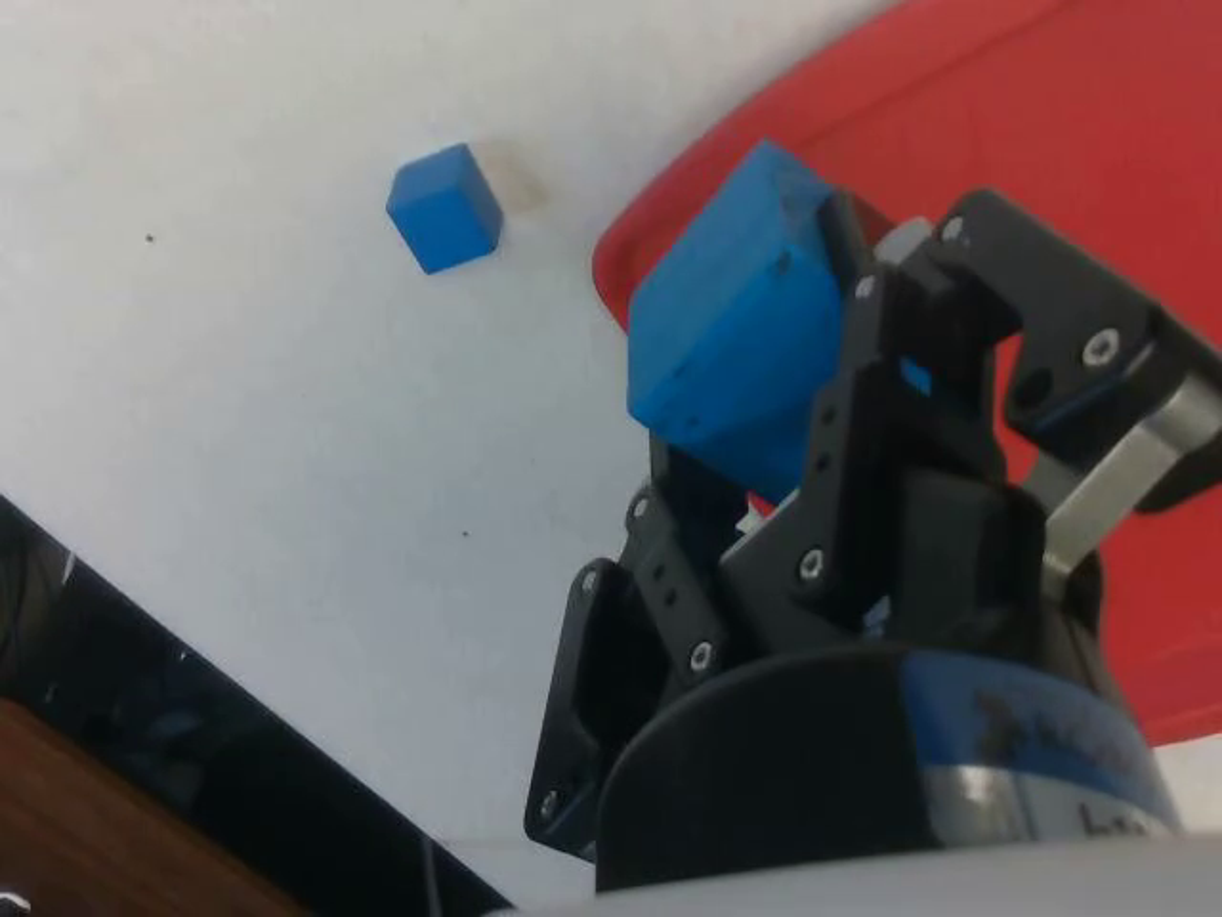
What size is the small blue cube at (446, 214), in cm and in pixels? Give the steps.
Physical span: about 4.0 cm
Opposite edges: (418, 160), (469, 259)
Apparent span = sqrt((469 - 418)^2 + (259 - 160)^2) = 111 px
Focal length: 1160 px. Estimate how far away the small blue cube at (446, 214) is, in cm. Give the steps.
Distance = focal length * physical span / apparent span = 1160 * 4.0 / 111 = 41.8 cm
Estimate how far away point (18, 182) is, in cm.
43.6
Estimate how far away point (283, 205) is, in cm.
43.4
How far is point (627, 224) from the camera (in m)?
0.406
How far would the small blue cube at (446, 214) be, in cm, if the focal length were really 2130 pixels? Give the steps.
Distance = focal length * physical span / apparent span = 2130 * 4.0 / 111 = 76.8 cm
